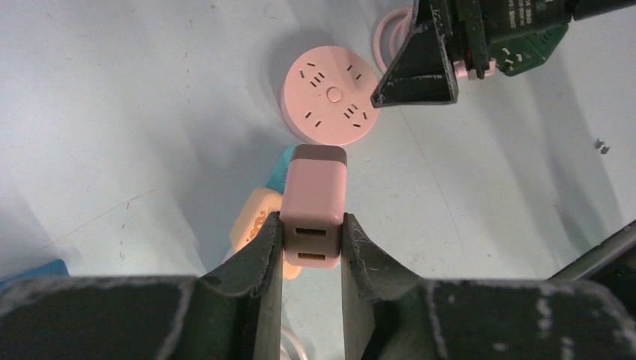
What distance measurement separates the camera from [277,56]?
338 mm

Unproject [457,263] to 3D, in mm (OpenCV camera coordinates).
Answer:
(164, 99, 384)

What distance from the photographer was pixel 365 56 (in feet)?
1.18

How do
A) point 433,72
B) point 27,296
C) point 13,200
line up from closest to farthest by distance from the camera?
point 27,296 → point 433,72 → point 13,200

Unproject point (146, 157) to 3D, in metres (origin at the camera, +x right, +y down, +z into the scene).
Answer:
(-0.167, -0.023, 0.307)

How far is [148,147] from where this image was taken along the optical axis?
30.8 centimetres

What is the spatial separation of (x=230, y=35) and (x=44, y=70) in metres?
0.17

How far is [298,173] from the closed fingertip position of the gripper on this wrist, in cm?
2.4

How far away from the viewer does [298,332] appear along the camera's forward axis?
1.113 ft

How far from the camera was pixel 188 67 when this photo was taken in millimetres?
317

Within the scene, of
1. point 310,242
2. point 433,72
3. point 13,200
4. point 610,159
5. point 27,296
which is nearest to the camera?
point 27,296

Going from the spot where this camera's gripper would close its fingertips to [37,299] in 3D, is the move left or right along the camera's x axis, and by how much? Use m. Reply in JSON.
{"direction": "left", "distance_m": 0.027}

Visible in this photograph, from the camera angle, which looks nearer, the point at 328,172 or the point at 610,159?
the point at 328,172

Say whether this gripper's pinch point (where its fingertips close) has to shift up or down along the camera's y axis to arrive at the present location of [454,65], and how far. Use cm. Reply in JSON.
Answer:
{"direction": "up", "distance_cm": 10.9}

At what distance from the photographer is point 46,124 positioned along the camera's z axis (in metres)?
0.29

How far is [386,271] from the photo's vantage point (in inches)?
3.18

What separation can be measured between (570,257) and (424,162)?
0.25 metres

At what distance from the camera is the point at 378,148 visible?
363 millimetres

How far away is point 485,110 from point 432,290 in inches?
16.50

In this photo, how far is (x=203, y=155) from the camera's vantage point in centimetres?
32.0

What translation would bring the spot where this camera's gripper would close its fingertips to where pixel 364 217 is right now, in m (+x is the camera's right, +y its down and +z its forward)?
(0.052, 0.023, 0.208)

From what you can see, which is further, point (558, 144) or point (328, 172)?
point (558, 144)

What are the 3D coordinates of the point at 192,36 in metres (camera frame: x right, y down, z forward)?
(-0.127, -0.144, 0.319)

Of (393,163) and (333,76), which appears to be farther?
(393,163)

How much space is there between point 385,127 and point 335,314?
0.21 meters

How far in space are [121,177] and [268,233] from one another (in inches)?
10.03

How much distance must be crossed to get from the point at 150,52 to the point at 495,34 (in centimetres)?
30.5
